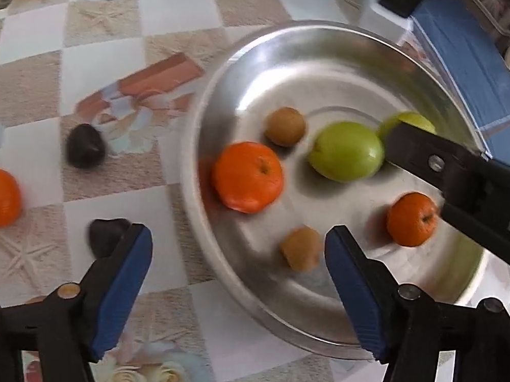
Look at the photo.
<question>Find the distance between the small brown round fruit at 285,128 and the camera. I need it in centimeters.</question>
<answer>19.3</answer>
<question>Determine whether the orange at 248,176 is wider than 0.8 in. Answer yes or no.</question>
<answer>yes</answer>
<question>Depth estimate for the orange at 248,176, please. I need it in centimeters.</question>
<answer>16.1</answer>
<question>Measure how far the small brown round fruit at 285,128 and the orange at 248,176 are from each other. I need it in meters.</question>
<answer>0.049</answer>
